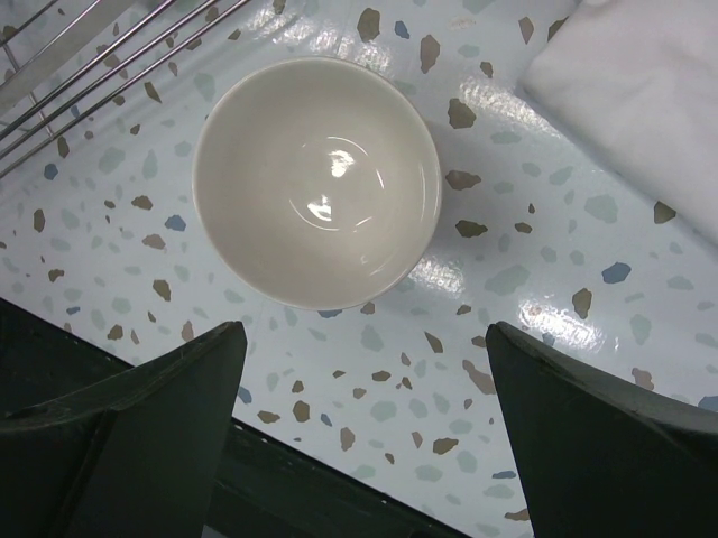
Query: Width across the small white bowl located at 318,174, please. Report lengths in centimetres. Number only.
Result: 11.4
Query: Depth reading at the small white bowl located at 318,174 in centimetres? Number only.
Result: 25.9
